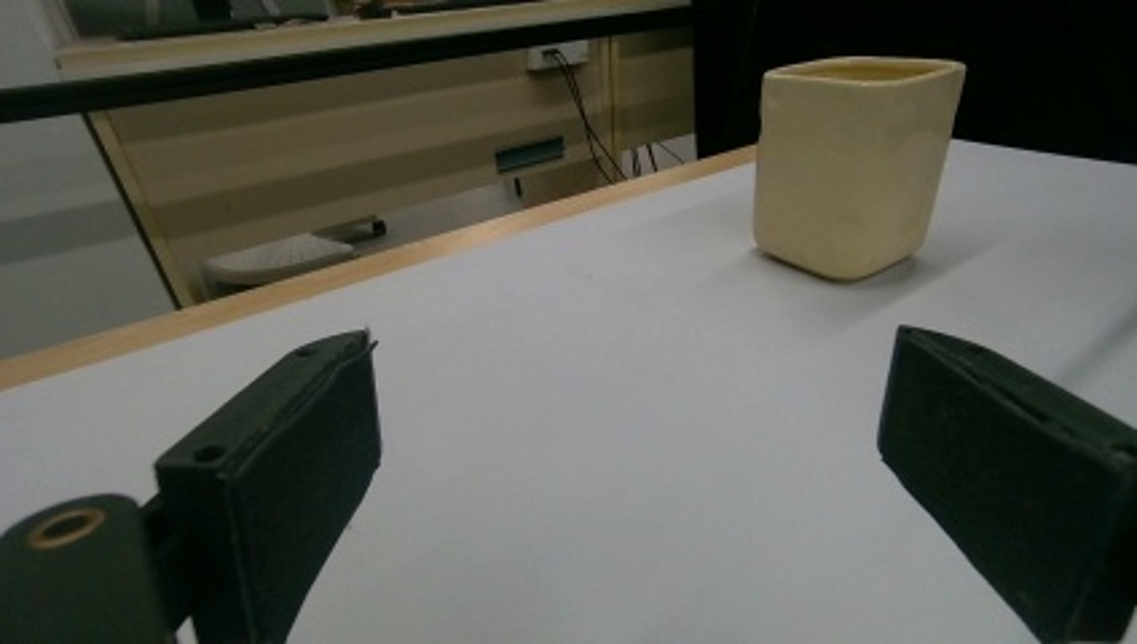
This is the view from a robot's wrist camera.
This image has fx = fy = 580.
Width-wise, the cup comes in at 10 cm.
